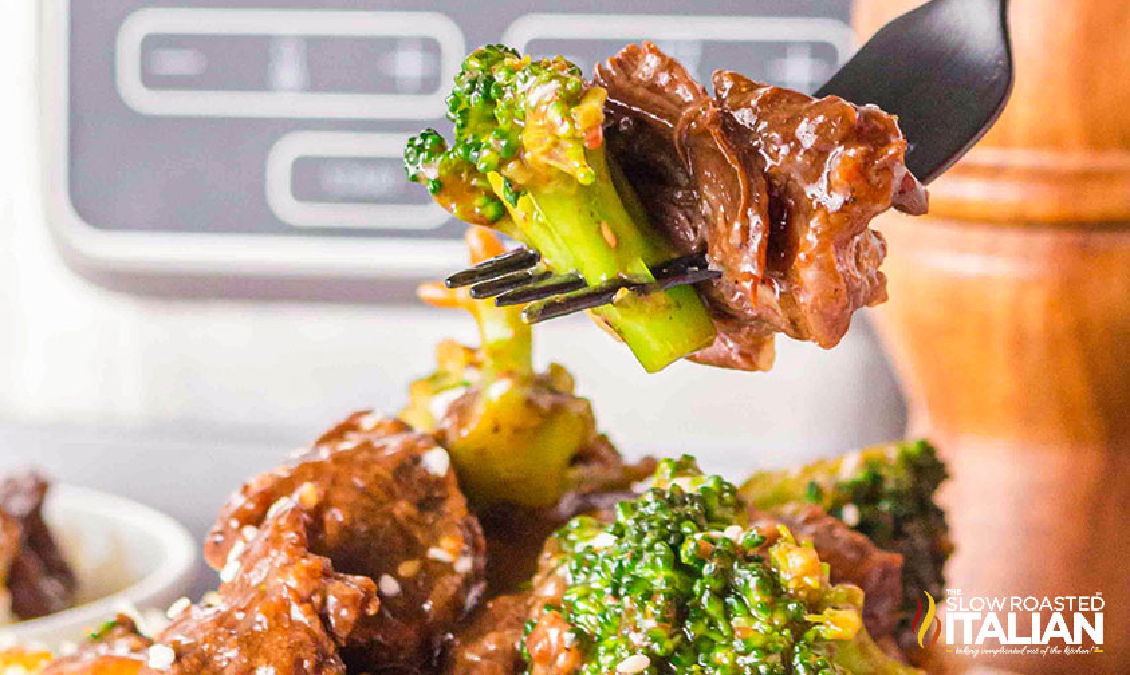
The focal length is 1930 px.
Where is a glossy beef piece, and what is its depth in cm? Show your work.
Location: (759, 196)
Edge pixels: (619, 54), (869, 303)
Size in pixels = √((869 − 619)² + (303 − 54)²) = 353 px
Physical size ≈ 5.2 cm
Distance = focal length × physical size / size in pixels = 1930 × 5.2 / 353 = 28.4 cm
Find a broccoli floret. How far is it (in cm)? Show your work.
Location: (555, 192)
Edge pixels: (459, 74), (692, 350)
Size in pixels = √((692 − 459)² + (350 − 74)²) = 361 px
Physical size ≈ 5.3 cm
Distance = focal length × physical size / size in pixels = 1930 × 5.3 / 361 = 28.3 cm
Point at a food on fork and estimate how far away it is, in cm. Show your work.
Location: (674, 196)
Edge pixels: (425, 131), (884, 248)
Size in pixels = √((884 − 425)² + (248 − 131)²) = 474 px
Physical size ≈ 7.0 cm
Distance = focal length × physical size / size in pixels = 1930 × 7.0 / 474 = 28.5 cm
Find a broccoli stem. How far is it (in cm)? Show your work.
Location: (610, 256)
Edge pixels: (495, 173), (693, 350)
Size in pixels = √((693 − 495)² + (350 − 173)²) = 266 px
Physical size ≈ 4.0 cm
Distance = focal length × physical size / size in pixels = 1930 × 4.0 / 266 = 29.0 cm
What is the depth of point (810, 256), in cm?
28.0
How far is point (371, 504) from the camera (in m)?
0.320
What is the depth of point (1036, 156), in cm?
42.1
